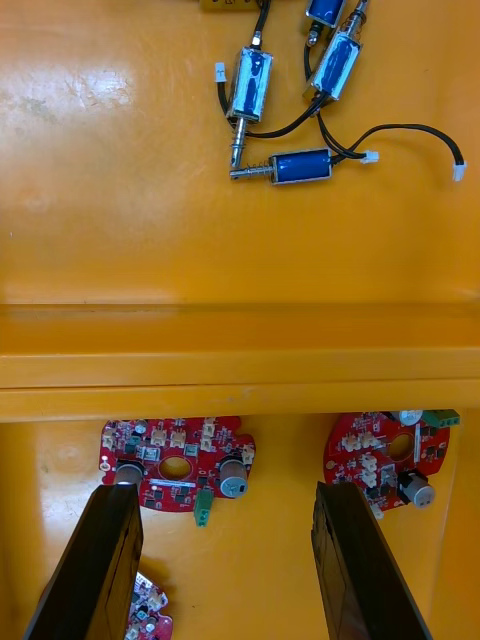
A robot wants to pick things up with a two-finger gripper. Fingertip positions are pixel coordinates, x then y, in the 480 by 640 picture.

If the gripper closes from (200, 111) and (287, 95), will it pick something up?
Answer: Yes

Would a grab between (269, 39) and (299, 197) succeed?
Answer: Yes

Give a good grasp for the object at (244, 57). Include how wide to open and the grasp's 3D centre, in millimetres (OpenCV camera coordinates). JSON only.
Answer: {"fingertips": [[229, 36], [291, 205]], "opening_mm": 86, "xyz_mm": [16, -94, 199]}

